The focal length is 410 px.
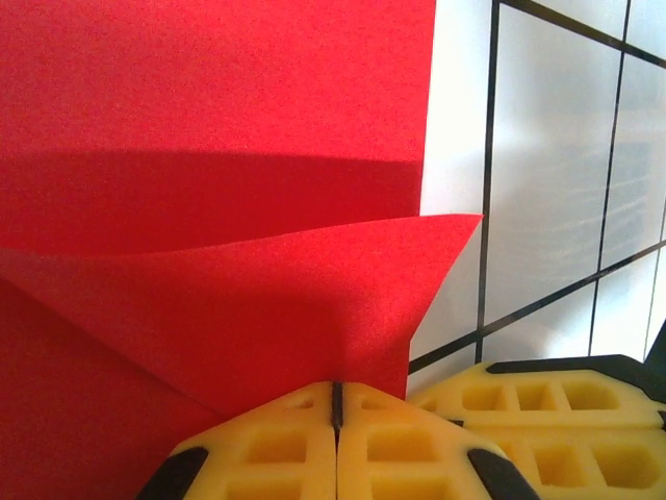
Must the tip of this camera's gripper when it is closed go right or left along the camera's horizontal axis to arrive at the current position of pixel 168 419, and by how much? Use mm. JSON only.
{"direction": "left", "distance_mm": 29}

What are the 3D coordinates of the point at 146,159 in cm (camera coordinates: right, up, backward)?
(-2.8, 1.4, -6.2)

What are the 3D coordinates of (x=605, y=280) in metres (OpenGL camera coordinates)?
(0.136, -0.014, -0.202)

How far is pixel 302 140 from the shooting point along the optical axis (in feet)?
0.264

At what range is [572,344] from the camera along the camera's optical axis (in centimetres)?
18.8

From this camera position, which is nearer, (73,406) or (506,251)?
(73,406)

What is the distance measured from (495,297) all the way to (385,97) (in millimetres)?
79

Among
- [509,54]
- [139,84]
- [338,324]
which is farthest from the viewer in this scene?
[509,54]

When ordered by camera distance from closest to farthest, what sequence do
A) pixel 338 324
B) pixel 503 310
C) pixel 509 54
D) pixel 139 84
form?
1. pixel 139 84
2. pixel 338 324
3. pixel 509 54
4. pixel 503 310

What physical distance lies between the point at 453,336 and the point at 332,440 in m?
0.068

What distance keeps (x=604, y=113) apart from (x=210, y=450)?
19.2 centimetres

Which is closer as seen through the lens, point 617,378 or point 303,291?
point 303,291

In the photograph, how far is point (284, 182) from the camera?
79 millimetres

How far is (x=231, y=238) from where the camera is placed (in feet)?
0.237

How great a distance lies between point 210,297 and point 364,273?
32 mm

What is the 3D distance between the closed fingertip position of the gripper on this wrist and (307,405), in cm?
1.5

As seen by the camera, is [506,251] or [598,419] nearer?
[598,419]

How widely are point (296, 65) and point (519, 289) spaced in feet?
0.370

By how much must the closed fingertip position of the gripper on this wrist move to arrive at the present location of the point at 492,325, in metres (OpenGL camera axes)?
(0.053, 0.010, -0.045)

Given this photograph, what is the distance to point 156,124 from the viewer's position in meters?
0.063

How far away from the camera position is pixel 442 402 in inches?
4.13

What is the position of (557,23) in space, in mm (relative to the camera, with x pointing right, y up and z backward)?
(75, 76, -136)

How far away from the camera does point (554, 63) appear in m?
0.138

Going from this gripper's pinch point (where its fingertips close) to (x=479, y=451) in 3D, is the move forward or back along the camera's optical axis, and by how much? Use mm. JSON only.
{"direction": "back", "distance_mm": 31}

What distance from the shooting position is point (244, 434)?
0.070m

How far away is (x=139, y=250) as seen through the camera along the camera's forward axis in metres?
0.063

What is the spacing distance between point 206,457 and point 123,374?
0.060 feet
